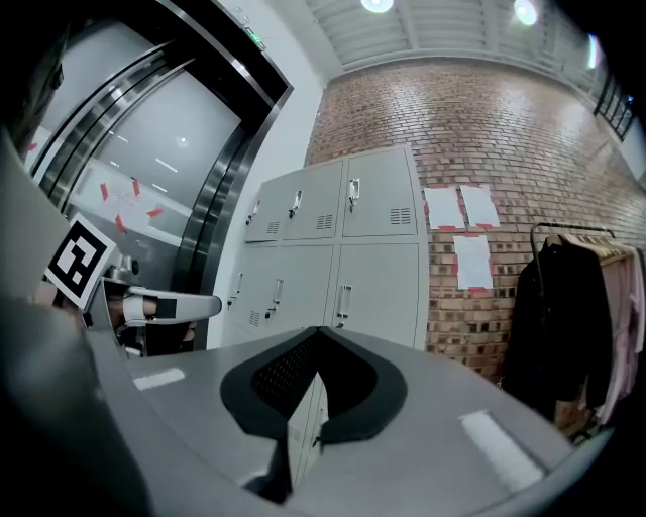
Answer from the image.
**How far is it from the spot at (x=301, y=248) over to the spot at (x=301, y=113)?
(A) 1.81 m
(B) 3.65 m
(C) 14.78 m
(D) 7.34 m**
A

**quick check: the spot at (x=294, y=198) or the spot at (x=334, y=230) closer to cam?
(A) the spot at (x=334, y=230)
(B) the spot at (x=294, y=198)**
A

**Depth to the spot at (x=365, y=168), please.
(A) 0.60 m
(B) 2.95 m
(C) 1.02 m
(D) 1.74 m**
A

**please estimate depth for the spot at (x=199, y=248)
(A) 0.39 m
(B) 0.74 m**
B

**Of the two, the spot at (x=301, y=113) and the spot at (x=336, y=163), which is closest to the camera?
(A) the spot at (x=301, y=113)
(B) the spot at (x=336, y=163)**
B

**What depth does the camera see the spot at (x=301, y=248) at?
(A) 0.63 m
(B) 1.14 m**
A

